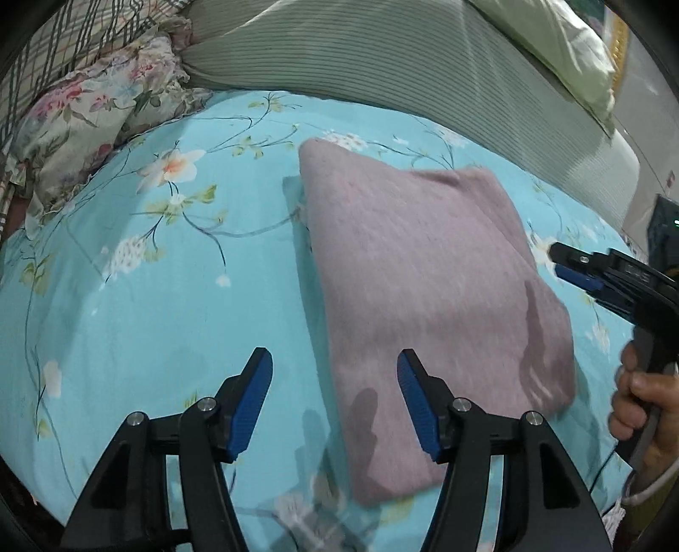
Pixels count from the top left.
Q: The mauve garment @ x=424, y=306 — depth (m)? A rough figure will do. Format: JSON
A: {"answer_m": 0.16}
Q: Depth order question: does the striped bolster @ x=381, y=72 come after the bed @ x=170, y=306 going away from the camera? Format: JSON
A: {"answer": true}
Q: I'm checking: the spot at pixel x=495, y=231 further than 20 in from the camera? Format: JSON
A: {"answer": false}
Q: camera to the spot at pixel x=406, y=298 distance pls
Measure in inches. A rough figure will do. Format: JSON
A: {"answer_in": 6}
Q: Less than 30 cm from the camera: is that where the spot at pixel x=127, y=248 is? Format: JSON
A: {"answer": true}
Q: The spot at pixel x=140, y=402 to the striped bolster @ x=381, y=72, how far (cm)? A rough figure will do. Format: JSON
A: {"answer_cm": 56}
